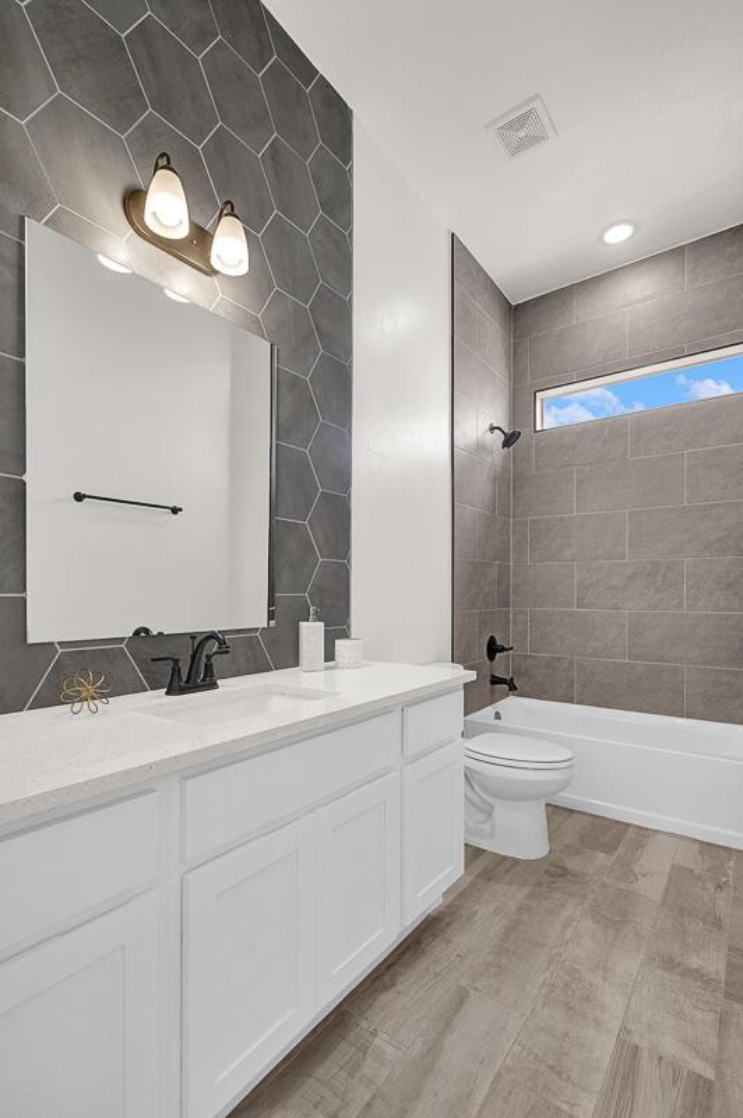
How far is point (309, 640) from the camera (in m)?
1.856
